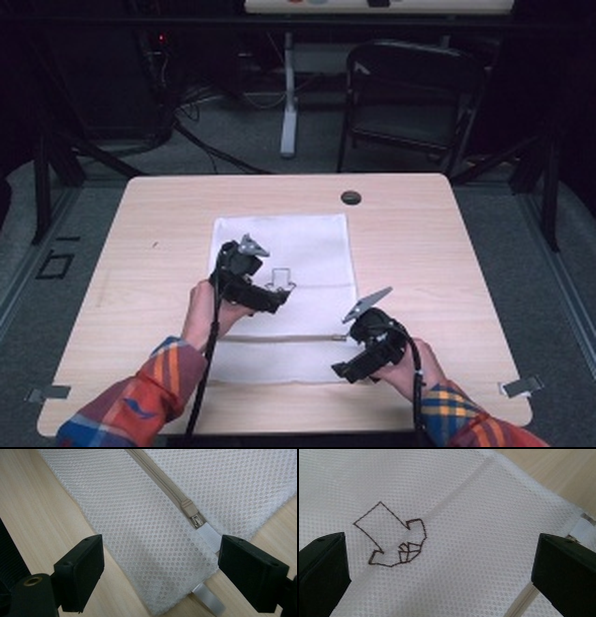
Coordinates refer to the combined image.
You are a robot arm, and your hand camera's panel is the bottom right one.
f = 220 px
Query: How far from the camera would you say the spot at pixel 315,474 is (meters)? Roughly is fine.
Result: The spot at pixel 315,474 sits about 0.22 m away.
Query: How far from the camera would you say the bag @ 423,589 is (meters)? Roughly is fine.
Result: The bag @ 423,589 sits about 0.19 m away.
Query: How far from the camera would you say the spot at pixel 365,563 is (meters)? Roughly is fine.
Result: The spot at pixel 365,563 sits about 0.19 m away.
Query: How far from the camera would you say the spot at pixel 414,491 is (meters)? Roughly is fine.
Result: The spot at pixel 414,491 sits about 0.23 m away.
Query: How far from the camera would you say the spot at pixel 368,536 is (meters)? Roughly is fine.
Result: The spot at pixel 368,536 sits about 0.20 m away.
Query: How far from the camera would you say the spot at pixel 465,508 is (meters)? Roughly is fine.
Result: The spot at pixel 465,508 sits about 0.22 m away.
